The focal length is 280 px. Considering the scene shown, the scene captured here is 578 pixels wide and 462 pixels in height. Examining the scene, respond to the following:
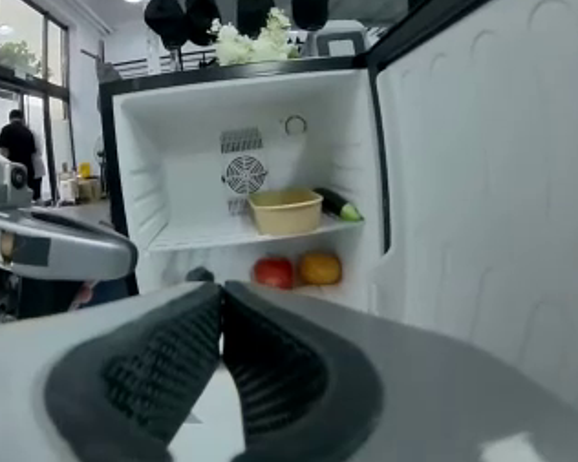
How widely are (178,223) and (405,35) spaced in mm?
524

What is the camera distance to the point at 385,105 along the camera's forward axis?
0.326 meters

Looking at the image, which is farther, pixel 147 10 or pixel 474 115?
pixel 147 10

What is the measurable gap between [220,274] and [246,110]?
0.366 metres

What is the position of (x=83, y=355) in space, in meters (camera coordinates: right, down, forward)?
(-0.042, 0.031, 0.051)

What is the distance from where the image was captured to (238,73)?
1.071 feet

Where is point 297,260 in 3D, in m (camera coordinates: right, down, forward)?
(0.019, 0.065, 0.642)

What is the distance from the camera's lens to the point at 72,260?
0.139m

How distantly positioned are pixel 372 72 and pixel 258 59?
0.176 metres

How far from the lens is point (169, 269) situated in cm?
52.3

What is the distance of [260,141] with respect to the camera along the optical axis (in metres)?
0.563

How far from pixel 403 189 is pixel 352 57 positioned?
205 millimetres

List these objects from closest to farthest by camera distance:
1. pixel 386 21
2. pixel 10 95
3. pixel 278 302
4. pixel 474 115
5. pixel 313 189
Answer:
pixel 278 302 → pixel 474 115 → pixel 313 189 → pixel 386 21 → pixel 10 95

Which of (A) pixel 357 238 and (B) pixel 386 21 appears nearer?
(A) pixel 357 238

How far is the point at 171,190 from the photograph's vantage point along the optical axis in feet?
1.806

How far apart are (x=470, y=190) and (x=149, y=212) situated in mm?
432

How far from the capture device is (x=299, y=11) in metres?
0.878

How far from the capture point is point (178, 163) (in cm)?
53.6

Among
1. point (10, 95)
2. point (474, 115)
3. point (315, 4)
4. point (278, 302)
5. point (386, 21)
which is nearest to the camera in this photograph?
point (278, 302)

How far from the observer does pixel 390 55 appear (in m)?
0.278

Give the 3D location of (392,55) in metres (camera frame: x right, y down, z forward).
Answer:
(0.130, -0.191, 0.277)

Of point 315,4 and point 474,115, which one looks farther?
point 315,4

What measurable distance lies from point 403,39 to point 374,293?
1.058ft
